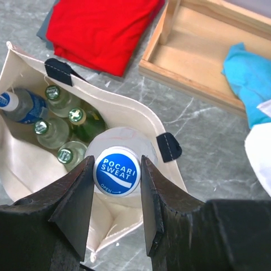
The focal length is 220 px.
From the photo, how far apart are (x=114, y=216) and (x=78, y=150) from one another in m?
0.19

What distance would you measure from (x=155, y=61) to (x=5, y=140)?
1.291 feet

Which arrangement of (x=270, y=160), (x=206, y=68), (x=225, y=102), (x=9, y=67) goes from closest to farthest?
(x=270, y=160) → (x=9, y=67) → (x=225, y=102) → (x=206, y=68)

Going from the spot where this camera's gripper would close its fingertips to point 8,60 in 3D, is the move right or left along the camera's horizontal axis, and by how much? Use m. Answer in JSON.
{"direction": "left", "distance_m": 0.168}

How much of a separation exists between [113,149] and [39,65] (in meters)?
0.22

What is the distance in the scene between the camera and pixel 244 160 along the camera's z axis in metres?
0.55

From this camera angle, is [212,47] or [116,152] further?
[212,47]

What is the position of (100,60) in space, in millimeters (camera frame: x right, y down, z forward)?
(-86, -183, 533)

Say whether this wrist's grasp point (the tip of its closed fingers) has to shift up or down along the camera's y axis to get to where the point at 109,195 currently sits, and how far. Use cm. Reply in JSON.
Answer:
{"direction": "down", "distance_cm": 2.0}

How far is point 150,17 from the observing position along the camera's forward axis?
55.6 centimetres

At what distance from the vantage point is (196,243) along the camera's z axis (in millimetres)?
41

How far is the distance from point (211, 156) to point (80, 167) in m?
0.48

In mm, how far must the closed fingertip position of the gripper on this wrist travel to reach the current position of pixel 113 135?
35

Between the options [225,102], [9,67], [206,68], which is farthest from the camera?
[206,68]

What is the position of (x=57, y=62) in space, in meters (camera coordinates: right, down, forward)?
(-0.105, -0.098, 0.292)

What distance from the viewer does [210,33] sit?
582 millimetres

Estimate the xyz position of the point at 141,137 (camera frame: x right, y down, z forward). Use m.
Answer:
(0.005, 0.002, 0.187)

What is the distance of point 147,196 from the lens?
101 millimetres

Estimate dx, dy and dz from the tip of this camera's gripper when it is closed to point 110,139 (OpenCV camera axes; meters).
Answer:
(-0.007, -0.014, 0.025)

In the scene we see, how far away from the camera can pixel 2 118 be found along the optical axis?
357 millimetres

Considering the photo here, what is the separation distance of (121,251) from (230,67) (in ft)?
1.67

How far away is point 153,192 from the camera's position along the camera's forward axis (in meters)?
0.09

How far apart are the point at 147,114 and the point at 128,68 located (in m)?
0.30

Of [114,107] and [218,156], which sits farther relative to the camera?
[218,156]

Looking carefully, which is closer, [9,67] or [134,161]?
[134,161]

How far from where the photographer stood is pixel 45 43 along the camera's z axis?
22.52 inches

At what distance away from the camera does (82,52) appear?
1.737 ft
